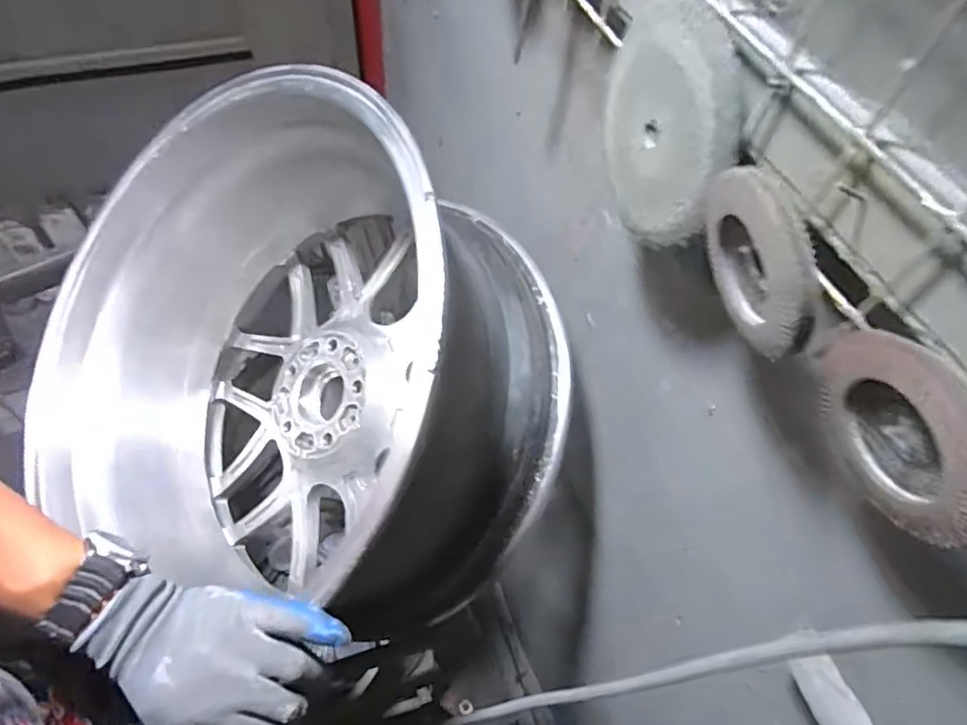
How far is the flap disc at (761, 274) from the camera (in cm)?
28.1
